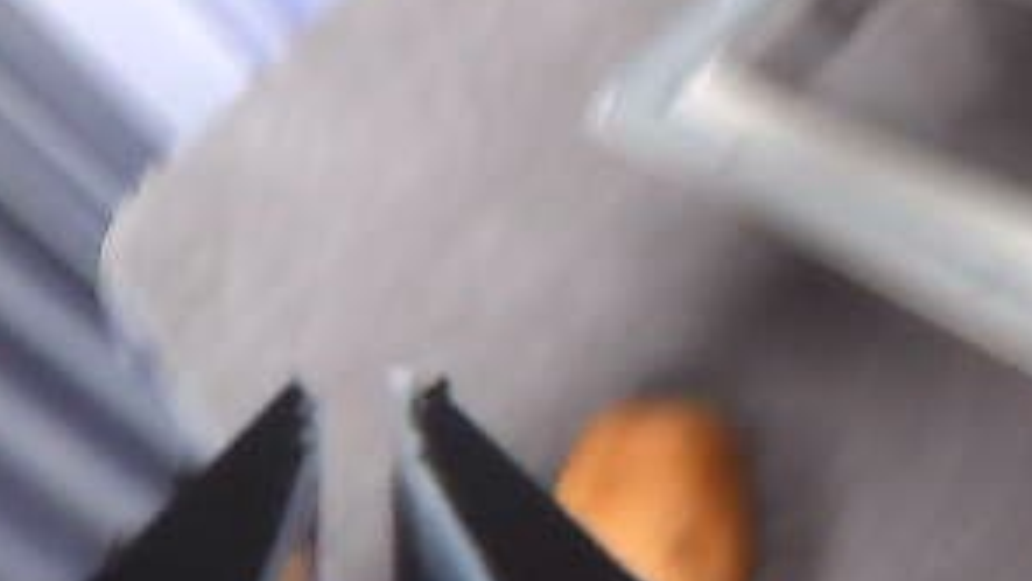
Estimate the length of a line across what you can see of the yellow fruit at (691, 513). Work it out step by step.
Real size ≈ 6.8 cm
Edge pixels: (596, 418), (749, 571)
Size in the image = sqrt((749 - 596)^2 + (571 - 418)^2) = 216 px
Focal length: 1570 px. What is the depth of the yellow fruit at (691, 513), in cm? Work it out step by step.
Depth = focal length * real size / size in the image = 1570 * 6.8 / 216 = 49.4 cm
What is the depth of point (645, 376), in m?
0.609
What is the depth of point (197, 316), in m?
0.807
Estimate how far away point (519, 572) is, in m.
0.096
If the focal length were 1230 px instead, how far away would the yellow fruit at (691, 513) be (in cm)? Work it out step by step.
Depth = focal length * real size / size in the image = 1230 * 6.8 / 216 = 38.7 cm
